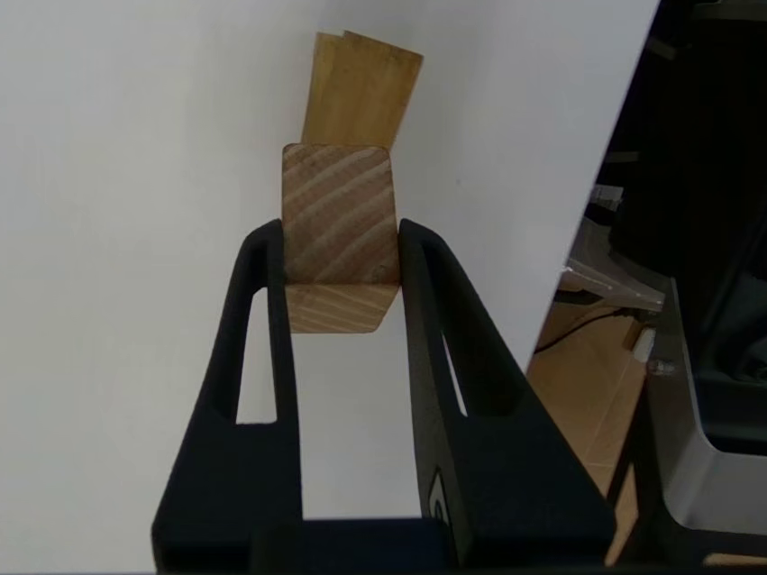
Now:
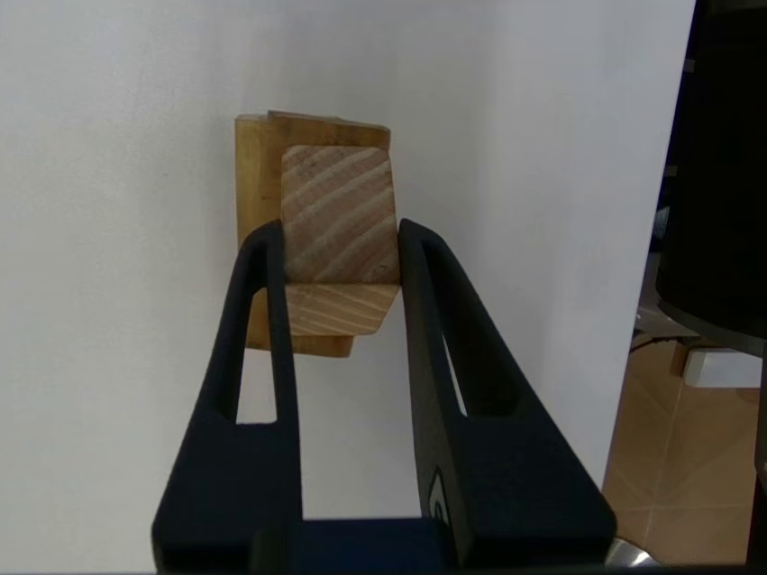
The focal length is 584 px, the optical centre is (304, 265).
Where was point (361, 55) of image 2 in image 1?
[415, 3]
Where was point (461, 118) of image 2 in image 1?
[476, 61]
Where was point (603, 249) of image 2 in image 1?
[559, 176]
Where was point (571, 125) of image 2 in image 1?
[553, 80]
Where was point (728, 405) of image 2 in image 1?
hidden
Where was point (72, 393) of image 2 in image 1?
[163, 217]
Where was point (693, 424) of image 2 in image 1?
[633, 395]
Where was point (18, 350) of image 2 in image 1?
[131, 178]
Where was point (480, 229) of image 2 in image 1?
[475, 145]
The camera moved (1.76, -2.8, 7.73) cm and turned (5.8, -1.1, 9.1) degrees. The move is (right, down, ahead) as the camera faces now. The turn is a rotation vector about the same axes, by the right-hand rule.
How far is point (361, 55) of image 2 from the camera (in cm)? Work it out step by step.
In image 1: (415, 3)
Lens distortion: small
With the camera's turn undone = (415, 3) rotated by (-5.8, 1.1, -9.1) degrees = (385, 56)
Disparity in x = 385 − 361 = 24 px
Pixels from centre = 385 − 304 = 81 px
Depth = (focal length × move right − pixels from centre × move ahead) / disparity = (584 × 1.76 − 81 × 7.73) / 24 = (1027.84 − 626.13) / 24 = 401.71 / 24 = 16.7 cm
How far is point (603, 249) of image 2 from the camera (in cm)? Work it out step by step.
In image 1: (559, 176)
Lens distortion: small
With the camera's turn undone = (559, 176) rotated by (-5.8, 1.1, -9.1) degrees = (556, 195)
Disparity in y = 195 − 249 = -54 px
Pixels from centre = 195 − 265 = -70 px
Depth = (focal length × move down − pixels from centre × move ahead) / disparity = (584 × (-2.8) − (-70) × 7.73) / (-54) = (-1635.2 − (-541.1)) / (-54) = -1094.1 / (-54) = 20.3 cm
